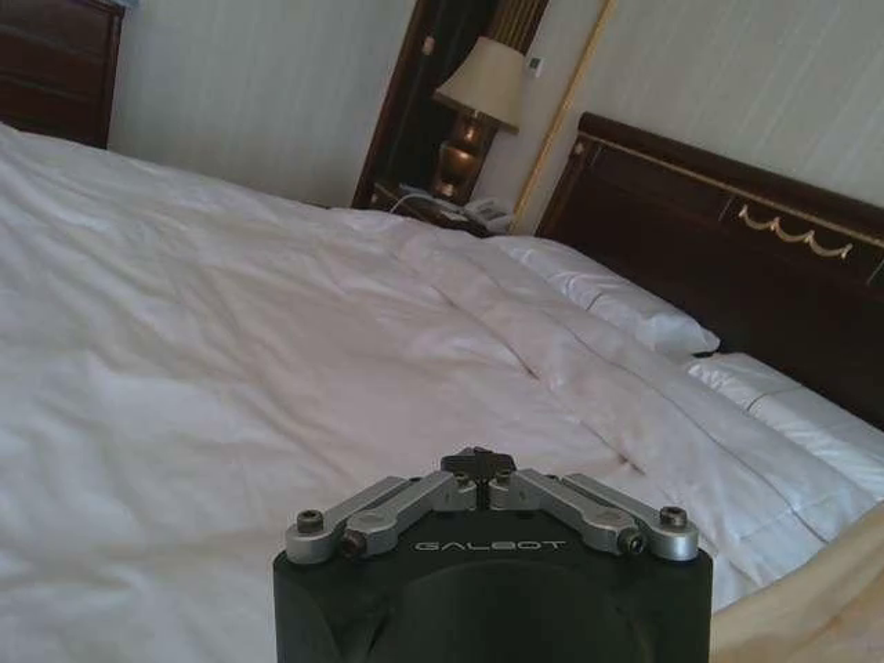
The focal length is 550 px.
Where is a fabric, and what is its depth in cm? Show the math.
Position in the image: (600, 290)
Edge pixels: (510, 236), (702, 351)
Size in the image = √((702 - 510)² + (351 - 236)²) = 224 px
Real size ≈ 79.6 cm
Depth = focal length × real size / size in the image = 550 × 79.6 / 224 = 195.4 cm
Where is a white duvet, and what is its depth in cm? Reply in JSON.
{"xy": [228, 355], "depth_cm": 71.5}
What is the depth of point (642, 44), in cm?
214.2
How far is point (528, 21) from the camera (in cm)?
259.9
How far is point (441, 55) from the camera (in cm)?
343.6
